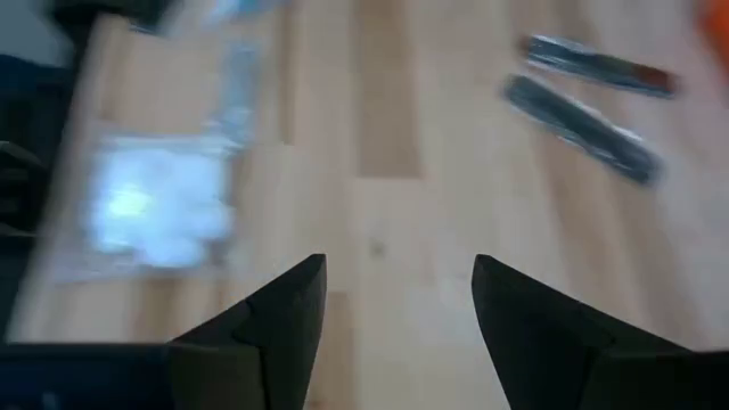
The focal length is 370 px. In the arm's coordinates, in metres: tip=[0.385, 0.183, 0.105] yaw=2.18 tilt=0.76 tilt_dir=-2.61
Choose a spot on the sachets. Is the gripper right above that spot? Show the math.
Sachets: at (581, 125)
Where the gripper would land: (368, 313)
Gap right in the image ≈ 0.161 m
Gap up in the image ≈ 0.140 m
Image right, in the arm's axes = (cos(yaw), sin(yaw)) = (cos(2.18), sin(2.18)) = (-0.572, 0.820)
Image up, in the arm's axes = (-sin(yaw), cos(yaw)) = (-0.820, -0.572)
Move = gap right × image right + gap up × image up = 0.161 × (-0.572, 0.820) + 0.140 × (-0.820, -0.572) = (-0.207, 0.052) m
Goal = tip + move = (0.385, 0.183) + (-0.207, 0.052) = (0.178, 0.235) m
Length of the move = √((-0.207)² + 0.052²) = 0.213 m
Lined up (within 0.02 m)? 0.213 ≥ 0.02, so no
